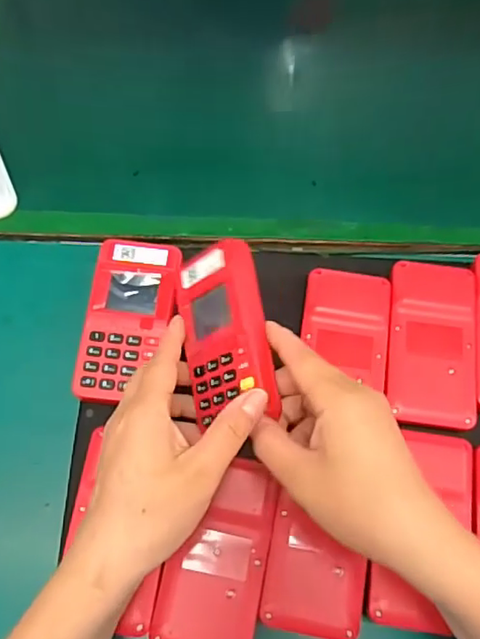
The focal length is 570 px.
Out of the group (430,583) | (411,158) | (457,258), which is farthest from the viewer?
(411,158)

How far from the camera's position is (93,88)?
0.863m

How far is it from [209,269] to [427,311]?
6.48 inches

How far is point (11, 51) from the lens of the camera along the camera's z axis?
2.607 feet

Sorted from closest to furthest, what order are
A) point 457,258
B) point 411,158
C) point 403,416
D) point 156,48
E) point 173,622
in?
point 173,622 < point 403,416 < point 457,258 < point 411,158 < point 156,48

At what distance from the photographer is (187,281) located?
0.396 metres

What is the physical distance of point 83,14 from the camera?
0.830 meters

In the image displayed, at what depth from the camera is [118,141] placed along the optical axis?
0.892 meters

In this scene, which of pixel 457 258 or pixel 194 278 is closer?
pixel 194 278

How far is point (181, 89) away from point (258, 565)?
2.425 ft

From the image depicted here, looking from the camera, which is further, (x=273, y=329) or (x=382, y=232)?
(x=382, y=232)

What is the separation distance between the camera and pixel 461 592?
261 mm

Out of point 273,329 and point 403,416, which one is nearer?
point 273,329

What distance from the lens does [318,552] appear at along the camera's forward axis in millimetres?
357

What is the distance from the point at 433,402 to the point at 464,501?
0.067m

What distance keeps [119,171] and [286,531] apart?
68.3cm

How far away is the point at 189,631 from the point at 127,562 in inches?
3.97

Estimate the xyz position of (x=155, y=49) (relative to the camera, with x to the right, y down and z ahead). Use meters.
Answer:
(-0.127, -0.401, 0.873)

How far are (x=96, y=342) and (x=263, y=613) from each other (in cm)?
20.8

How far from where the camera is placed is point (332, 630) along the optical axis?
341 millimetres

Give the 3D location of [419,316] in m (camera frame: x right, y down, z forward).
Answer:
(0.131, -0.002, 0.421)

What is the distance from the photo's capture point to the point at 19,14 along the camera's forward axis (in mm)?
790

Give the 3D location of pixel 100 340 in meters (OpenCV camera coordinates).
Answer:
(-0.099, 0.015, 0.405)
